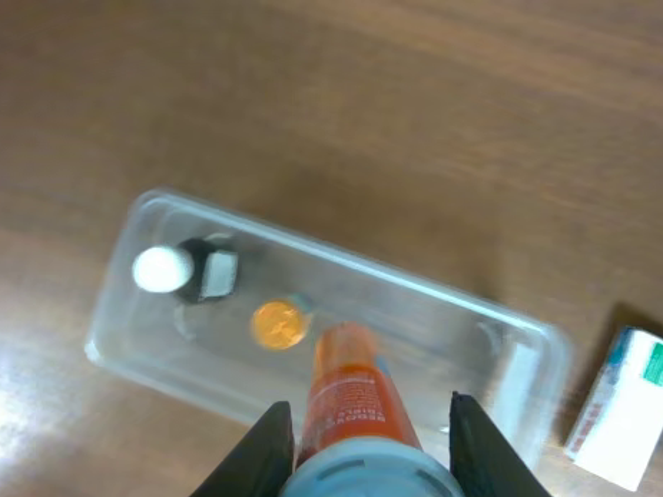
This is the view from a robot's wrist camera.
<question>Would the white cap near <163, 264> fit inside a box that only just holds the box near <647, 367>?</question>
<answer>Yes</answer>
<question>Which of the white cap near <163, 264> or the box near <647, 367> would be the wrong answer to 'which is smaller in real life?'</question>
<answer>The box</answer>
